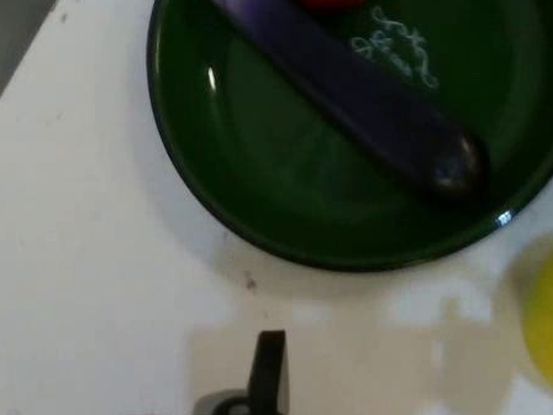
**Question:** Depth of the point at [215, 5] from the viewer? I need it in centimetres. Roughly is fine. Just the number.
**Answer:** 40

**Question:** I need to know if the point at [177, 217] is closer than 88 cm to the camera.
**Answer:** Yes.

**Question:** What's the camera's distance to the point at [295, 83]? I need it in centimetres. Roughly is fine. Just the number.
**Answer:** 38

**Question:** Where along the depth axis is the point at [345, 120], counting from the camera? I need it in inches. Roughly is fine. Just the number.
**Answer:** 15

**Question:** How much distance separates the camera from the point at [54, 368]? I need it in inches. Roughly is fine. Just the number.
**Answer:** 17

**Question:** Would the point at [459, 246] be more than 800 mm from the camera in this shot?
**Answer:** No.

